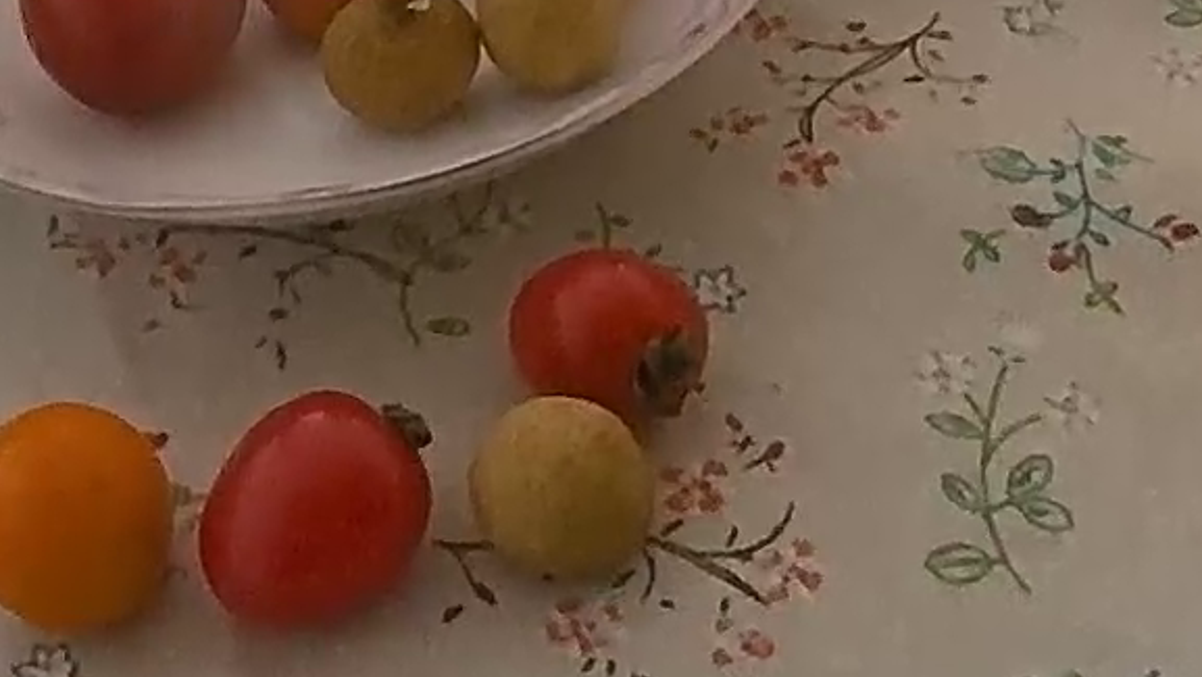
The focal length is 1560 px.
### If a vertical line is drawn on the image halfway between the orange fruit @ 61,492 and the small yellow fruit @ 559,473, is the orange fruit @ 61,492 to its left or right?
left

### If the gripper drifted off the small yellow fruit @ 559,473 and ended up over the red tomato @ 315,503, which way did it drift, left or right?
left

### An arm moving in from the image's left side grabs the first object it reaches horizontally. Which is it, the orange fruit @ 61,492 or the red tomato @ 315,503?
the orange fruit

